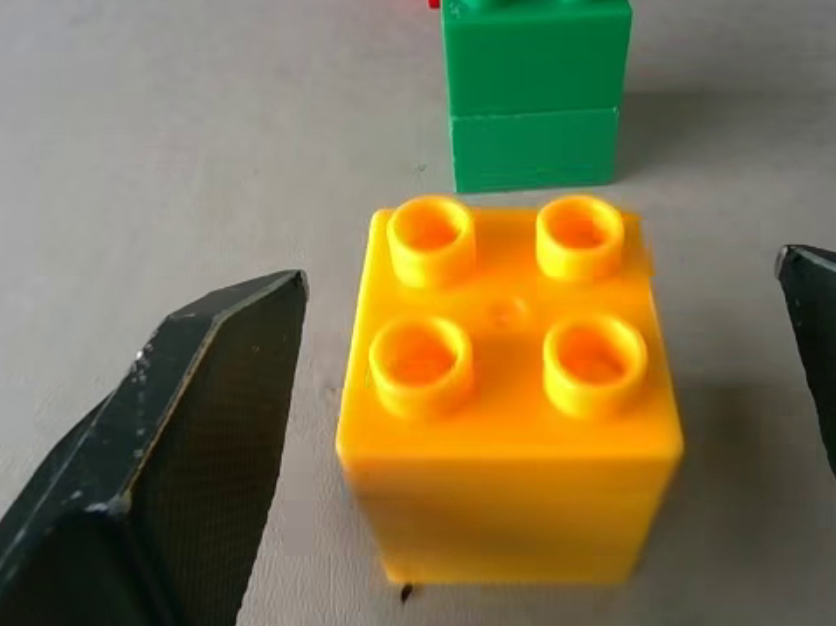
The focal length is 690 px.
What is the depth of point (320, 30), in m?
0.183
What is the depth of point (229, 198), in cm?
14.1
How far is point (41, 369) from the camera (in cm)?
11.5
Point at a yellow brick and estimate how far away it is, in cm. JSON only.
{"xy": [509, 439], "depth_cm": 6.9}
